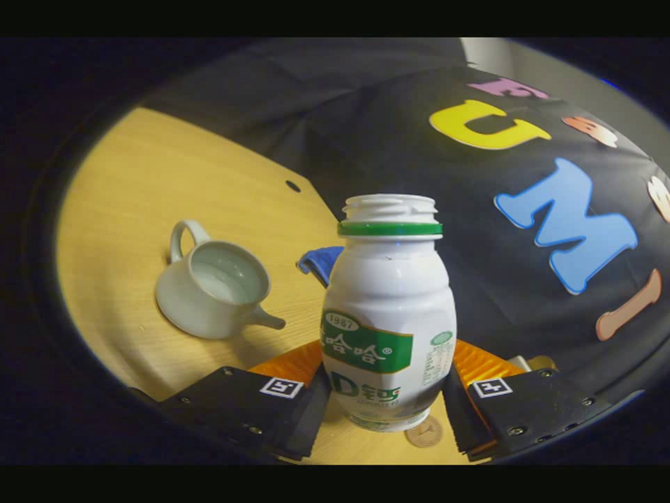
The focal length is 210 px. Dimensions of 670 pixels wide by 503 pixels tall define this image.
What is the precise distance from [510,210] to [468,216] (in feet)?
0.389

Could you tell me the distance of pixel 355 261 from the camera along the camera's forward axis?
79 millimetres

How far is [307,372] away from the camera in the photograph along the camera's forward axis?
3.49 inches

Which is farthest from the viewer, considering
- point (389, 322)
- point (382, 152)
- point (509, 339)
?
point (382, 152)

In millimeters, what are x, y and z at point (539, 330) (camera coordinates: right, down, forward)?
(493, 215, 284)

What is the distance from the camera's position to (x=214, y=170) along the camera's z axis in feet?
1.150

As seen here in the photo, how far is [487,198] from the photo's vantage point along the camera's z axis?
0.392m

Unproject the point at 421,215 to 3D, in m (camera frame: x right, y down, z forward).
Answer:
(0.033, -0.016, 0.076)

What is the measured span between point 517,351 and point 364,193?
2.124 ft

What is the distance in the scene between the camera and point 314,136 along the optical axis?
621mm

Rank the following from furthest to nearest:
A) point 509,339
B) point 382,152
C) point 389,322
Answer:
point 382,152
point 509,339
point 389,322

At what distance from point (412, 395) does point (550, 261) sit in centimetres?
53.1

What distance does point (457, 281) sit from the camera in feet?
1.363

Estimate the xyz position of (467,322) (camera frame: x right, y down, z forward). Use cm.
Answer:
(30.0, 18.4, 39.0)

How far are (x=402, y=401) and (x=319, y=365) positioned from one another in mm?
48

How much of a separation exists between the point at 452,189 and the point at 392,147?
0.242 meters

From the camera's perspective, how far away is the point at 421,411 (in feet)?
0.261

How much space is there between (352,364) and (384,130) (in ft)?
2.308

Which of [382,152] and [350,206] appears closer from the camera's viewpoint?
[350,206]

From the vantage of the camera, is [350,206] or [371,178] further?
[371,178]

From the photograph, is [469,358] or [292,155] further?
[292,155]

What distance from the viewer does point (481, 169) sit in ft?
1.315

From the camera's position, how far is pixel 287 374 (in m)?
0.086
